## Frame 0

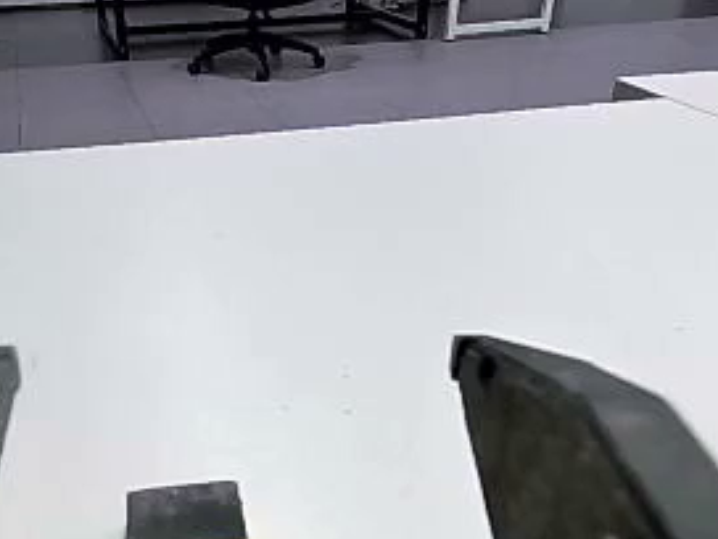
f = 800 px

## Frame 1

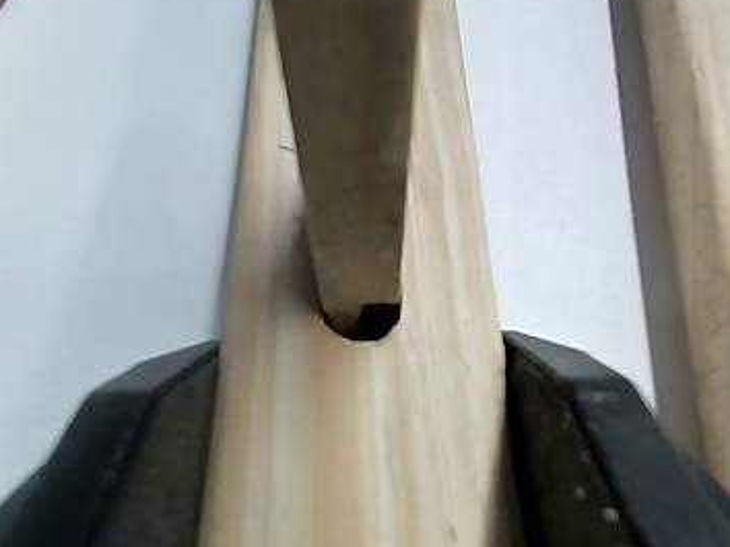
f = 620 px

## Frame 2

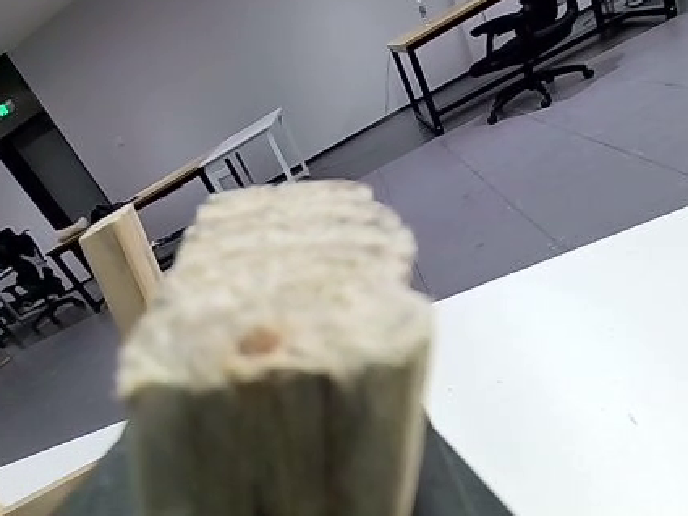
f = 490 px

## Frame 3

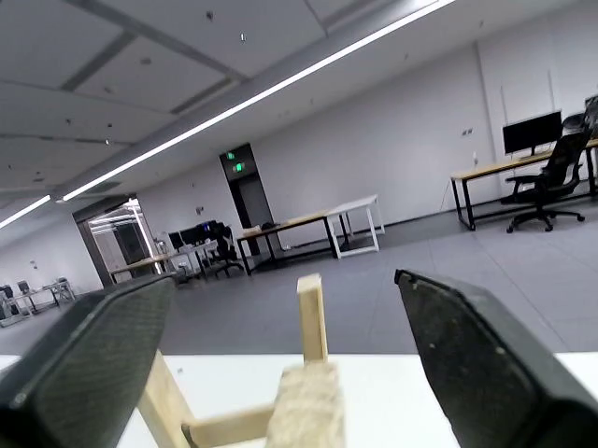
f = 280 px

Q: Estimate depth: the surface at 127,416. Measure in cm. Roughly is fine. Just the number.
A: 7
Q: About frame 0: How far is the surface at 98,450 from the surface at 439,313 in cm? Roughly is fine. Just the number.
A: 12
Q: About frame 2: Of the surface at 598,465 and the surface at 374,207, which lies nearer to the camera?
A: surface at 374,207
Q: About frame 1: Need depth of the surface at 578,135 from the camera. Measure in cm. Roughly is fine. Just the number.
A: 14
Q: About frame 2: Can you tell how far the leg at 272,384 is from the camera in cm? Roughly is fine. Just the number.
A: 5
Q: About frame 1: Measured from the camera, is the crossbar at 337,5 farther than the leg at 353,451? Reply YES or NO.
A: NO
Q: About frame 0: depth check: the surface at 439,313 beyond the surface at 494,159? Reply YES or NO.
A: NO
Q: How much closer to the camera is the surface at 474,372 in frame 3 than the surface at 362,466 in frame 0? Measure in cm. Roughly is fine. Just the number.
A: 14
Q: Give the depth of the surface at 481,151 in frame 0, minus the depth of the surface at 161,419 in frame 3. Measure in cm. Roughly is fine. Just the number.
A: 17
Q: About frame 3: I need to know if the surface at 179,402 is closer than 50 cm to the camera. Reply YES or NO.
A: YES
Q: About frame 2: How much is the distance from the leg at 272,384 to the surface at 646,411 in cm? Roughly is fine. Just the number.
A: 30
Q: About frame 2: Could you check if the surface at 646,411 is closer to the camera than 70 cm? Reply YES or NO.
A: YES
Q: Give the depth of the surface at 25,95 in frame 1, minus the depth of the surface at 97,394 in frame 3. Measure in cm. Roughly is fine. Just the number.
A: 9
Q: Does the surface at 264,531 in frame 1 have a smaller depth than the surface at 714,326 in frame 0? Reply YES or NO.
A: YES
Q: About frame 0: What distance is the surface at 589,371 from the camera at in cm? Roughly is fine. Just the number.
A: 8
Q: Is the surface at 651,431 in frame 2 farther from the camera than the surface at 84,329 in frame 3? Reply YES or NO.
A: YES
